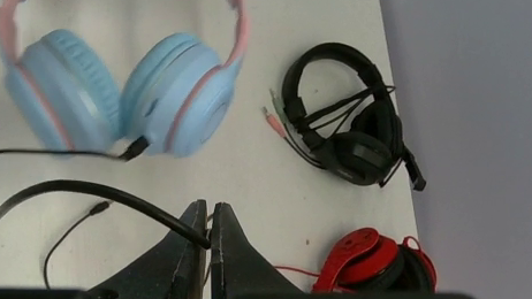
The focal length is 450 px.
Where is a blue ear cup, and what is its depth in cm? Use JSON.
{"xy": [74, 83], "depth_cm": 26.6}
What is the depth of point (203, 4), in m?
0.552
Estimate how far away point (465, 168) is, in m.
0.623
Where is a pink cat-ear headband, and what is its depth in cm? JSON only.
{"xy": [174, 100], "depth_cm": 27.8}
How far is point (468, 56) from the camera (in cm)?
61.8
